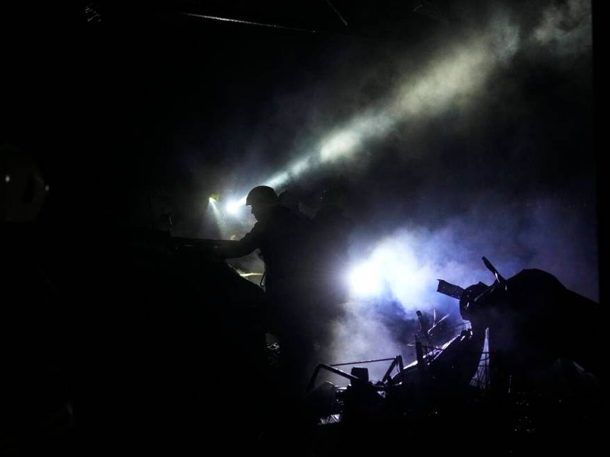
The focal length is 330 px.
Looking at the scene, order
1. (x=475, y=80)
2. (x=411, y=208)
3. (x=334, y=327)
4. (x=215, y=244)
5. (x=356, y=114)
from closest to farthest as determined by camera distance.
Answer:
(x=215, y=244)
(x=334, y=327)
(x=475, y=80)
(x=356, y=114)
(x=411, y=208)

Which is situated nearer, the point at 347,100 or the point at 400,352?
the point at 400,352

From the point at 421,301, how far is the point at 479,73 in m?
7.57

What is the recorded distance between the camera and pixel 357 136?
1412 centimetres

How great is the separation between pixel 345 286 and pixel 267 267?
5.65ft

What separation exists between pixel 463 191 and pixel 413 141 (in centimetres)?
339

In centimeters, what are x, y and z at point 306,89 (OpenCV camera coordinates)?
(4, -470, 1120)

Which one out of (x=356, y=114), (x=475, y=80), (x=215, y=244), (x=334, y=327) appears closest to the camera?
(x=215, y=244)

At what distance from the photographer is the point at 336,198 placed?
7398 mm

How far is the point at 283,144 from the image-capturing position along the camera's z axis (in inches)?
541

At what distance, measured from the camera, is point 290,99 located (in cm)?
1164

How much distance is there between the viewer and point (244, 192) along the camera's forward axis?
1497cm

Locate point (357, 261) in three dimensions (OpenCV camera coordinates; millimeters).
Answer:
(1945, 1224, 12356)

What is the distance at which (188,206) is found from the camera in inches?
507

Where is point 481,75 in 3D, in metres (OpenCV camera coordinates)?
(5.70, -4.96, 10.80)

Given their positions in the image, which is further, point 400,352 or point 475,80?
point 475,80

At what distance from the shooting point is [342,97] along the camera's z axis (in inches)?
476

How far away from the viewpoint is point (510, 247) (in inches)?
536

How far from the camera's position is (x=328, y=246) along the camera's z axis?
6474 millimetres

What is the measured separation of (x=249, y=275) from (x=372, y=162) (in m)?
8.21

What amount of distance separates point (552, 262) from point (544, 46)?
7.46 metres

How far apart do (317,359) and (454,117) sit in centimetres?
1077

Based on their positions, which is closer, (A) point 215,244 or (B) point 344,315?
(A) point 215,244
